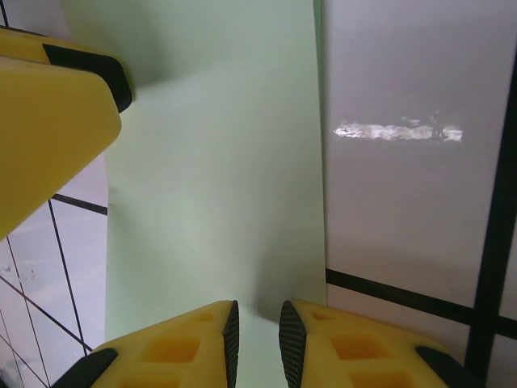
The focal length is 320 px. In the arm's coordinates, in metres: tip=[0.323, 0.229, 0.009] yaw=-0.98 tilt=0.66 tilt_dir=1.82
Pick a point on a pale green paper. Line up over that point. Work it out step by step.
Pale green paper: at (216, 169)
Spot straight below the gripper: (271, 309)
Error right in the picture ≈ -0.018 m
Error up in the picture ≈ 0.041 m
Picture right, in the arm's axes = (cos(yaw), sin(yaw)) = (cos(-0.98), sin(-0.98)) = (0.557, -0.830)
Picture up, in the arm's axes = (-sin(yaw), cos(yaw)) = (0.830, 0.557)
Move = error right · picture right + error up · picture up = -0.018 · (0.557, -0.830) + 0.041 · (0.830, 0.557) = (0.024, 0.038) m
Target = tip + move = (0.323, 0.229) + (0.024, 0.038) = (0.347, 0.267) m
Distance to move = √(0.024² + 0.038²) = 0.045 m
Lined up already (within 0.02 m)? 0.045 ≥ 0.02, so no
